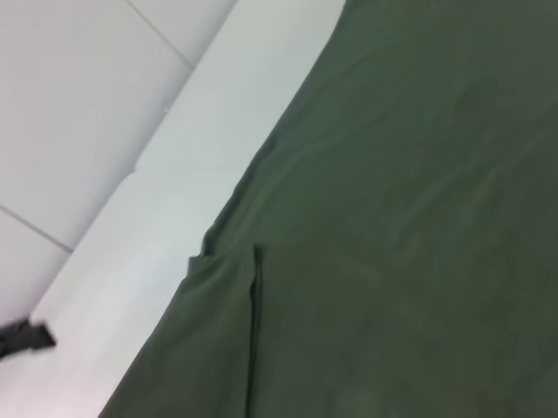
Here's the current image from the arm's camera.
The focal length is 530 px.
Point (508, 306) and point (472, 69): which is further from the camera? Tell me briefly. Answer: It's point (472, 69).
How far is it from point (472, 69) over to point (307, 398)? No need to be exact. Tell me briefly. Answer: Close to 12 in.
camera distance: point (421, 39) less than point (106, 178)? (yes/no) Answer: yes
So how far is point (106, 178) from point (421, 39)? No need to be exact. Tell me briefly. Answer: The distance is about 21 in.
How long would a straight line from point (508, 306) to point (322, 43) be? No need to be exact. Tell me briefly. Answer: roughly 18 in
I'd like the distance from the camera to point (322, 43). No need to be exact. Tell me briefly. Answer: It's roughly 27 in from the lens.
